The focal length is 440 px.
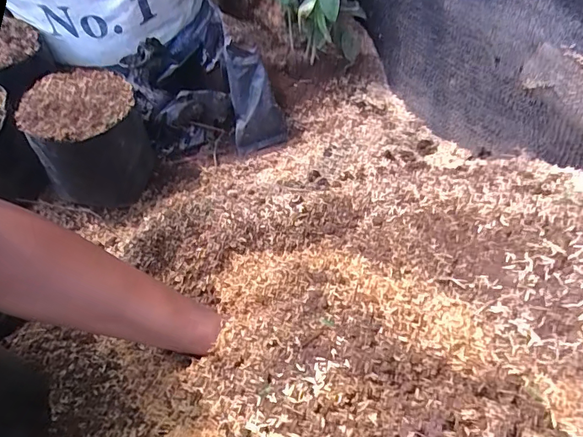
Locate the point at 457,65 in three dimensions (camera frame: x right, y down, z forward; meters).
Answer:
(0.259, -0.238, 0.681)

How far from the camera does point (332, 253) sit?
527 millimetres

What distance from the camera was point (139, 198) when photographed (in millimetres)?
725

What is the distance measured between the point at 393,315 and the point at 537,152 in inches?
14.09

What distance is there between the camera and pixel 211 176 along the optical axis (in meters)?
0.740

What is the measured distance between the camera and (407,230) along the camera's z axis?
499mm

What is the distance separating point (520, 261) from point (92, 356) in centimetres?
45.9

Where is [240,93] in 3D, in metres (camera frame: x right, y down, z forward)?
(-0.092, -0.225, 0.790)

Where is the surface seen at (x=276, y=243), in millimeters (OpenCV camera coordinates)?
(-19, 32, 552)

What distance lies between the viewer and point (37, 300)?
0.367 meters

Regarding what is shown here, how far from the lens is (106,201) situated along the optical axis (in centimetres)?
69.5

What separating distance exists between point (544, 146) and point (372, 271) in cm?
30.6

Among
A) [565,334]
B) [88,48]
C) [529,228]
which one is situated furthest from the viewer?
[88,48]

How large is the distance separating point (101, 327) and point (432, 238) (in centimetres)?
33.9

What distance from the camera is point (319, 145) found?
2.534ft

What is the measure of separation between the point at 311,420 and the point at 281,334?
0.283 ft

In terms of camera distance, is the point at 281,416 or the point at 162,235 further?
the point at 162,235

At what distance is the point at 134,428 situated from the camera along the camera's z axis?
1.386 ft

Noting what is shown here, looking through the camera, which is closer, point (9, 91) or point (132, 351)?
point (132, 351)

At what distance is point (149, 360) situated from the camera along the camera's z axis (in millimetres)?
489

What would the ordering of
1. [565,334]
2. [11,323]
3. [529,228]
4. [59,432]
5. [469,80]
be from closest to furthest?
[565,334] → [529,228] → [59,432] → [11,323] → [469,80]

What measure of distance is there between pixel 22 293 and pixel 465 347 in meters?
0.358

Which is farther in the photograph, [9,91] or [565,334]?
[9,91]
